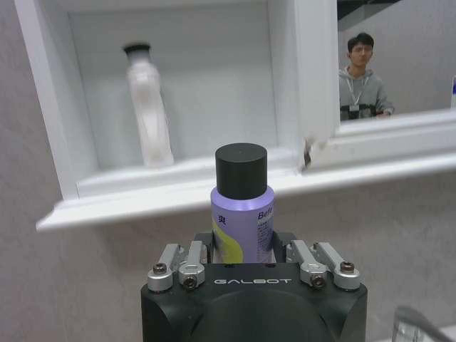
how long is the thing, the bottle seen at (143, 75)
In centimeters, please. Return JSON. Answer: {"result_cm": 14.8}
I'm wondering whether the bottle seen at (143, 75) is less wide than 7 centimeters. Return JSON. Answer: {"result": true}
